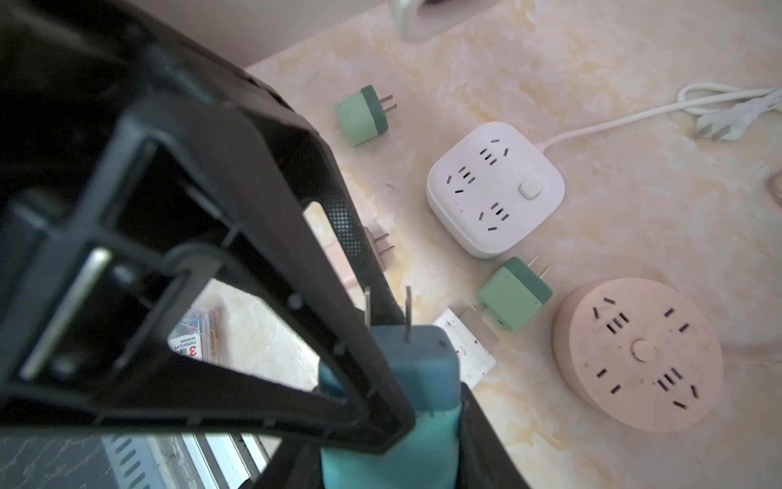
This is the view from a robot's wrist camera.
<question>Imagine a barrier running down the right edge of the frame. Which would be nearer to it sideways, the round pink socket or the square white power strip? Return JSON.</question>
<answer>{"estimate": "the round pink socket"}</answer>
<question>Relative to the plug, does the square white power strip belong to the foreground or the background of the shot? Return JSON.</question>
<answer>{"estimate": "the background"}</answer>
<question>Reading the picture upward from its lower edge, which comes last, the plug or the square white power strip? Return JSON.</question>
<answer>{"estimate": "the square white power strip"}</answer>
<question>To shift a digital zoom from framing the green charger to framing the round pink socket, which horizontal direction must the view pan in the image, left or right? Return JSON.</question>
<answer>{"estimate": "right"}</answer>
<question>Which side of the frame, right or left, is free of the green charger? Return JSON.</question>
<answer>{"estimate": "left"}</answer>
